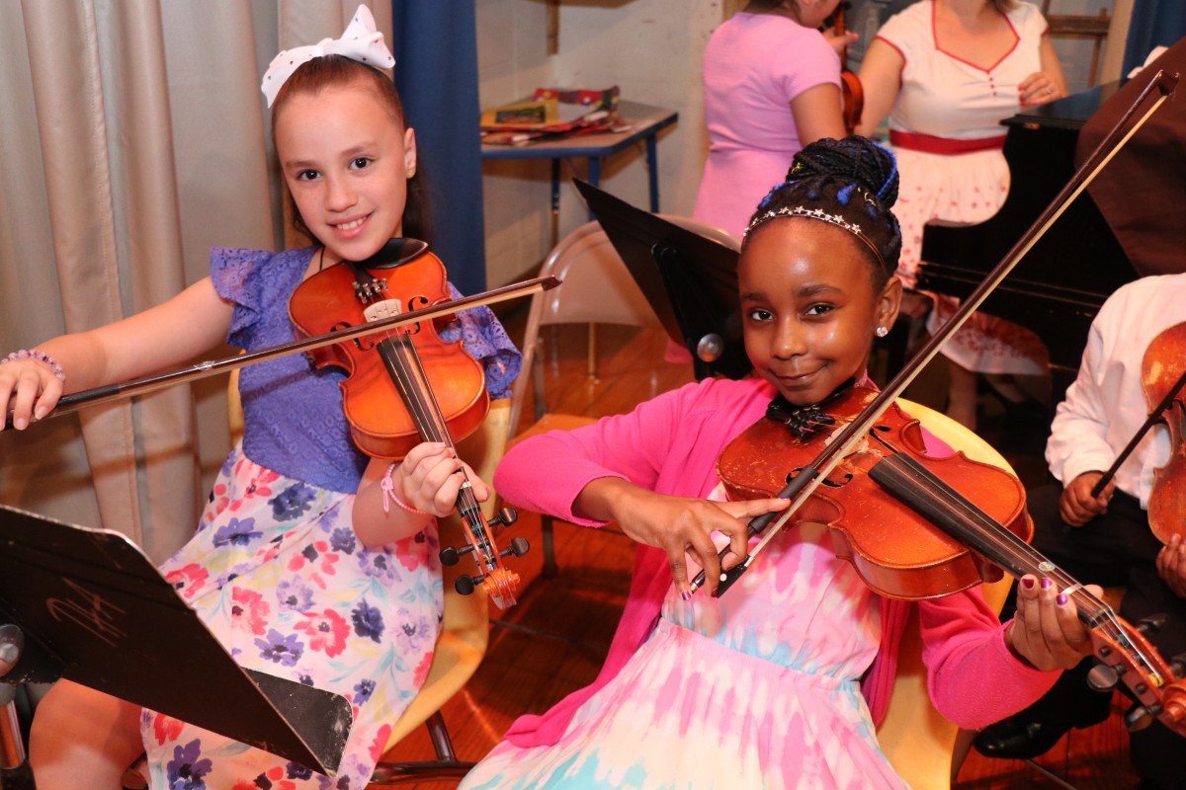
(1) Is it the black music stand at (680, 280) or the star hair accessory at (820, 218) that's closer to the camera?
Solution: I'd say the star hair accessory.
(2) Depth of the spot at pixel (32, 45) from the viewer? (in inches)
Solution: Depth: 87.1 inches.
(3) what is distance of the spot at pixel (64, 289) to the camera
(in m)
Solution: Its depth is about 2.323 metres.
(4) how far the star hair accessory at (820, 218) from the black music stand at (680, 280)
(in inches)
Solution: They're about 22.9 inches apart.
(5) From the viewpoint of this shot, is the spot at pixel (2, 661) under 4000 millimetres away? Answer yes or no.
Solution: yes
